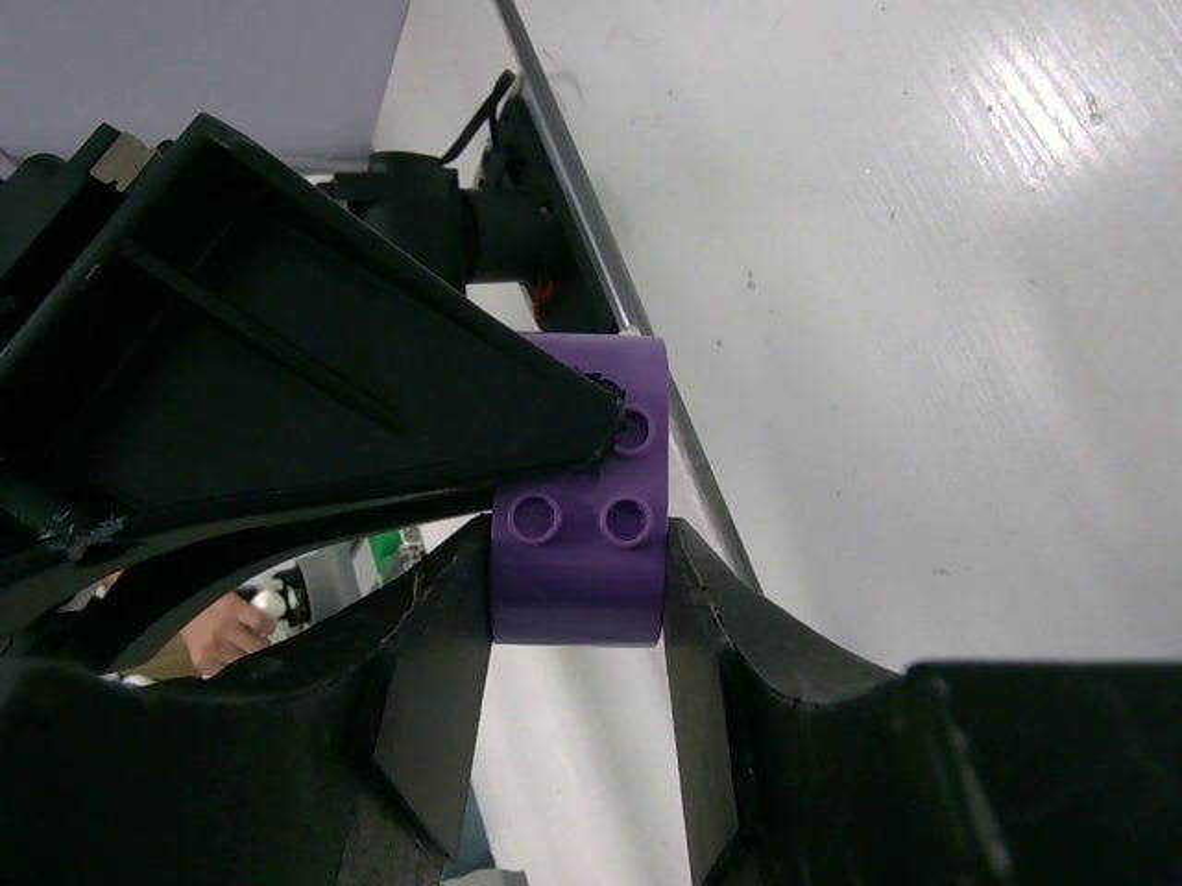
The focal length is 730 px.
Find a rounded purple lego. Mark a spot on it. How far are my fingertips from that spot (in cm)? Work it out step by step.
Where the fingertips would meet: at (580, 529), depth ≈ 14.9 cm
Rounded purple lego: at (577, 536), depth ≈ 13.0 cm
Forward = object depth - fingertip depth = 13.0 - 14.9 = -1.9 cm
Right of the fingertips ≈ 0.0 cm
Down from the fingertips ≈ -0.1 cm
Distance = √(forward² + right² + down²) = √((-1.9)² + 0.0² + (-0.1)²) = 1.9 cm
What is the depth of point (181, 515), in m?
0.107
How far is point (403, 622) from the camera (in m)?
0.089
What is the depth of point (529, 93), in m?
0.500
